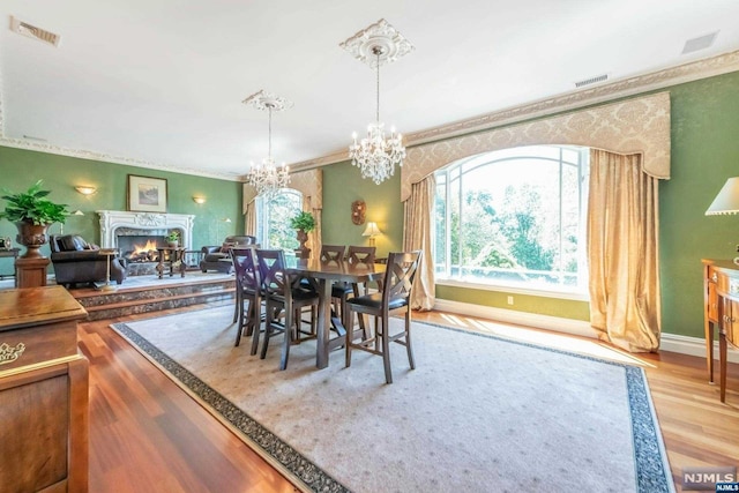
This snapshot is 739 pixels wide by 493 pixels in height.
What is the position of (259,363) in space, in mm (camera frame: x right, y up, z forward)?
(-1017, -1075, 2848)

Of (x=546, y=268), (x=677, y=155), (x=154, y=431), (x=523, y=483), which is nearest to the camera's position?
(x=523, y=483)

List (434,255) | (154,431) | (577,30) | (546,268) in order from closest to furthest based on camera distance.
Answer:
(154,431) < (577,30) < (546,268) < (434,255)

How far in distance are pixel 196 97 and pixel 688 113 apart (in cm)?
535

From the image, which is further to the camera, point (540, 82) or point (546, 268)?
point (546, 268)

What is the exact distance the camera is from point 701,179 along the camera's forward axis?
302 centimetres

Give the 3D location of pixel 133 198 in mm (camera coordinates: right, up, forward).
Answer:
(-5357, 1100, 7008)

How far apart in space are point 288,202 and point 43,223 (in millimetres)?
5885

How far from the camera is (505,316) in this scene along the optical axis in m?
4.27

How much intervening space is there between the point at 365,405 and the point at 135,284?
5247 millimetres

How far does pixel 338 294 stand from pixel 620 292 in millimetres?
3048

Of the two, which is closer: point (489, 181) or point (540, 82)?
point (540, 82)

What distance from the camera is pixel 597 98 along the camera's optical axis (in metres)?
3.51

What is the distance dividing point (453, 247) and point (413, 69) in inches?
108

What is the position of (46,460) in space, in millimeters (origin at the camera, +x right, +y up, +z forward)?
(-1125, -745, 1077)

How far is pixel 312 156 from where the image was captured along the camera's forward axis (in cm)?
654

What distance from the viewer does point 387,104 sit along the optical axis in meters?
3.92

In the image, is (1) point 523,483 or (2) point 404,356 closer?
(1) point 523,483

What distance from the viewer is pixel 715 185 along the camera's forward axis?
2959 millimetres

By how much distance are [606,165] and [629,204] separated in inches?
19.8

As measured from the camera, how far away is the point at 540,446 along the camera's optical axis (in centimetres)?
175

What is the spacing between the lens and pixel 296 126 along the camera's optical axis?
4742 mm

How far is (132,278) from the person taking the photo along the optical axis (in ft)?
20.5
